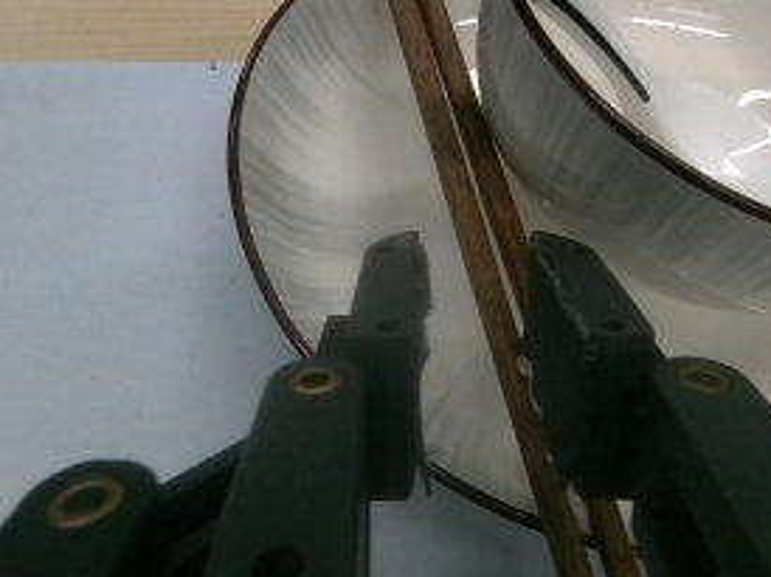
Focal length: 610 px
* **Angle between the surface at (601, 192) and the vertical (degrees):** 6 deg
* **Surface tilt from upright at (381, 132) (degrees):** 78 deg
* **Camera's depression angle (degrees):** 65 deg
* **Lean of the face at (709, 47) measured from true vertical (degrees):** 49 deg
